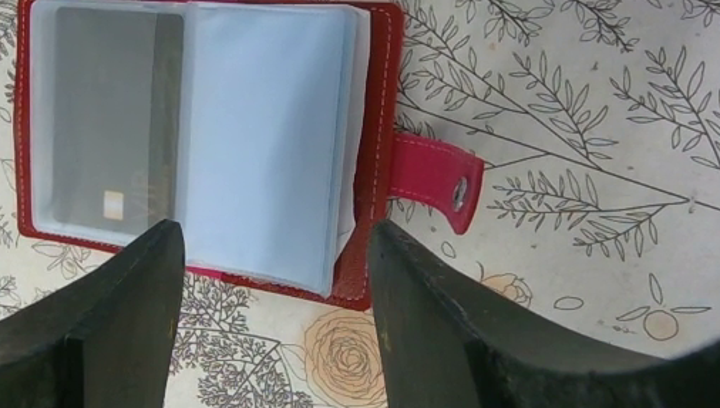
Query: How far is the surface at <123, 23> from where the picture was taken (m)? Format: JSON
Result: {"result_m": 0.21}
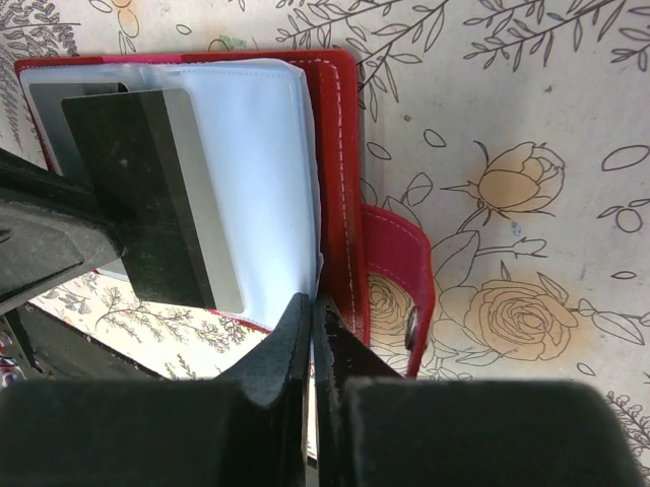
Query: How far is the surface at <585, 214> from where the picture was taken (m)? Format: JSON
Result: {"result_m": 0.10}
